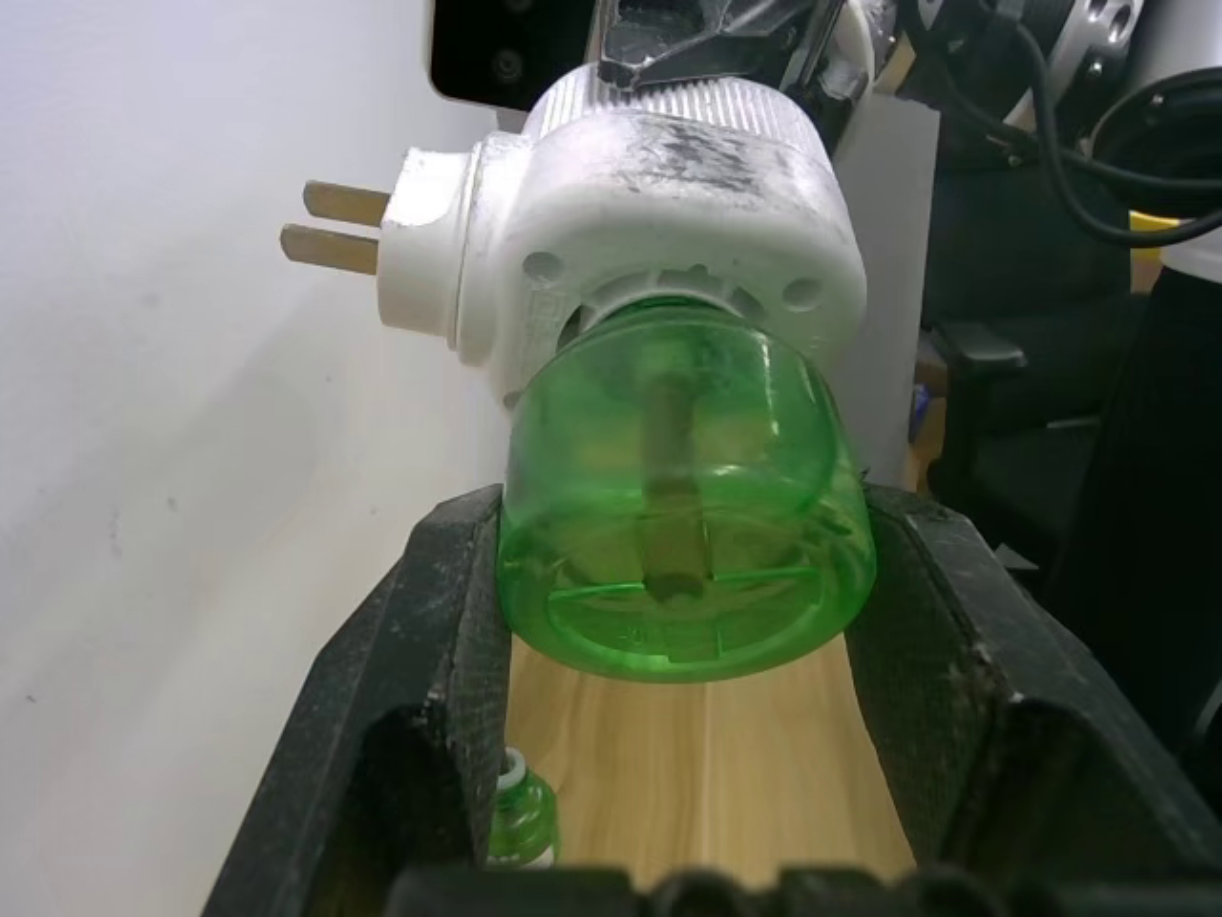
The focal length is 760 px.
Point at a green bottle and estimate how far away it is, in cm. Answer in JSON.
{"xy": [684, 530], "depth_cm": 7.6}
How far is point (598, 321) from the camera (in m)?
0.092
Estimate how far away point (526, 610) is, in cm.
8.2
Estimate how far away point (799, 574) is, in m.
0.079
